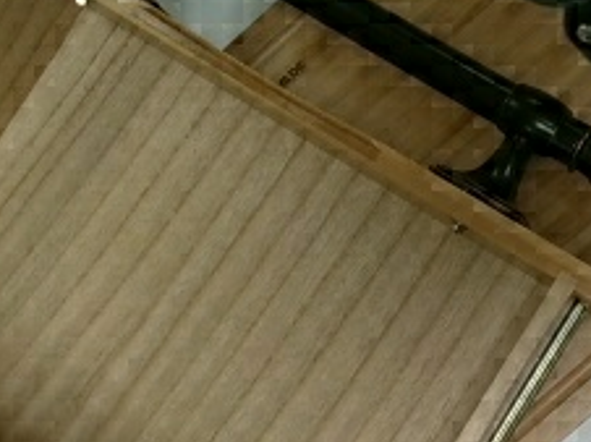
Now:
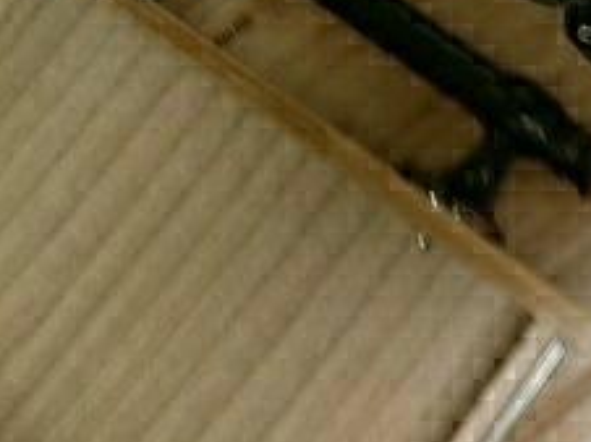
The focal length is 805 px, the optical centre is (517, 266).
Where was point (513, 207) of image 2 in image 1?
[535, 204]
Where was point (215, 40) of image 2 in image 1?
[274, 81]
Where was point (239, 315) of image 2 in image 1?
[305, 311]
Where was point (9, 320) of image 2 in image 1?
[111, 331]
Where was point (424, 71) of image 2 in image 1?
[448, 86]
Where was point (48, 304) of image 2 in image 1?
[144, 315]
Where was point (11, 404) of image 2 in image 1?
[116, 402]
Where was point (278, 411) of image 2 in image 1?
[343, 391]
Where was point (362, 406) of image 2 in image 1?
[414, 381]
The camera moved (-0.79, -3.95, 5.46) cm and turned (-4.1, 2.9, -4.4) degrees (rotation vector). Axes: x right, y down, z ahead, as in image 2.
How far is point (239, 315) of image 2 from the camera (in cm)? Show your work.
Match in image 1: (305, 311)
Lens distortion: small
Without the rotation = (305, 311) rotated by (4.1, -2.9, 4.4) degrees = (260, 235)
Parallax in y = 235 - 315 = -80 px
Pixels from centre = 235 - 266 = -31 px
Depth = (focal length * move down - pixels from centre * move ahead) / parallax = (805 * (-3.95) - (-31) * 5.46) / (-80) = (-3179.75 - (-169.26)) / (-80) = -3010.49 / (-80) = 37.6 cm
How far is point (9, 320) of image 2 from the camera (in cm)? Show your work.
Match in image 1: (111, 331)
Lens distortion: small
Without the rotation = (111, 331) rotated by (4.1, -2.9, 4.4) degrees = (58, 241)
Parallax in y = 241 - 320 = -79 px
Pixels from centre = 241 - 266 = -25 px
Depth = (focal length * move down - pixels from centre * move ahead) / parallax = (805 * (-3.95) - (-25) * 5.46) / (-79) = (-3179.75 - (-136.5)) / (-79) = -3043.25 / (-79) = 38.5 cm
